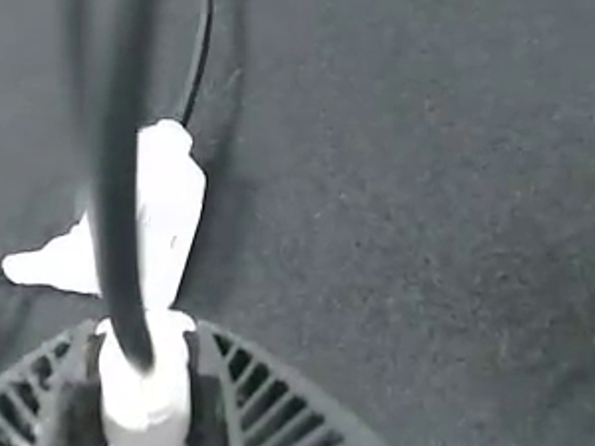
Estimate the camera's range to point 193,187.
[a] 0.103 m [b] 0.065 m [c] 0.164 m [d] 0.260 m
d
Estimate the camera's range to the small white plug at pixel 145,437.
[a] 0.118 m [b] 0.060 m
a
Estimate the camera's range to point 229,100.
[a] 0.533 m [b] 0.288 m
b
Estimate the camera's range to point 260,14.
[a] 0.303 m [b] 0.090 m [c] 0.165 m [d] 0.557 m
a
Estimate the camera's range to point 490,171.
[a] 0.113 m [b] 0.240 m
b
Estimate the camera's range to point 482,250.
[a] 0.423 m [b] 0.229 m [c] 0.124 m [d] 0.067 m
b
